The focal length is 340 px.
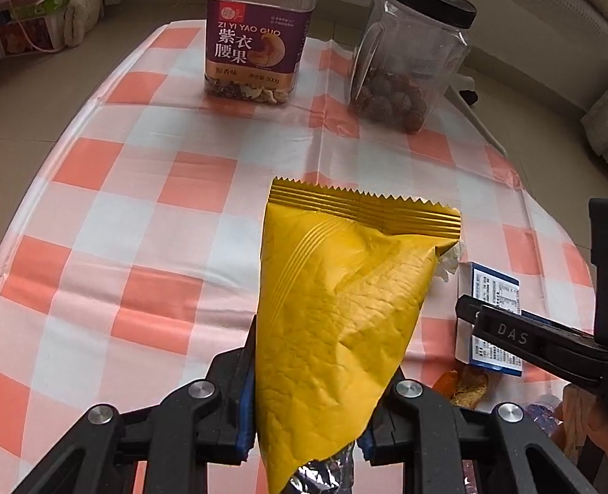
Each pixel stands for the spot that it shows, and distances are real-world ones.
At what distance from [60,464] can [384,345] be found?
3.15 inches

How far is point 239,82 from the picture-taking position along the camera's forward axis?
304 mm

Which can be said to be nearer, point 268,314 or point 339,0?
point 268,314

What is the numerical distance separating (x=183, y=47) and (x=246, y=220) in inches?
10.85

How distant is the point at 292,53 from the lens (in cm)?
27.2

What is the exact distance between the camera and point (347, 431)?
0.067 metres

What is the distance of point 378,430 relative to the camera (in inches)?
2.74

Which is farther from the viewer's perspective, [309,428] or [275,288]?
[275,288]

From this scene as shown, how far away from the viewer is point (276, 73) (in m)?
0.292

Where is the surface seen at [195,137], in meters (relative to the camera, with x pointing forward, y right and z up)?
(0.290, -0.101, 0.102)

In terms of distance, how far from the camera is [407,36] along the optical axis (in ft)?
0.822

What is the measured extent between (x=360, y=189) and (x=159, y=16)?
3.525ft

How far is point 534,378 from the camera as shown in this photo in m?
0.239

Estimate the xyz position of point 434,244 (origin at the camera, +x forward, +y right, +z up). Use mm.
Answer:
(92, 37, 1)

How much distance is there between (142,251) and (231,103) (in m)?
0.180

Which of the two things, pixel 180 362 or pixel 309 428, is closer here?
pixel 309 428

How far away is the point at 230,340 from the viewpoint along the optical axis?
0.706 feet

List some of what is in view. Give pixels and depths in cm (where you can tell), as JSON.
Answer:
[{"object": "nut jar", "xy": [264, 24], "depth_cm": 24.2}, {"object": "checked table", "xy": [135, 210], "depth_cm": 24.5}, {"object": "clear jar", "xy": [411, 57]}, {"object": "yellow snack bag", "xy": [343, 314], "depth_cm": 7.9}]
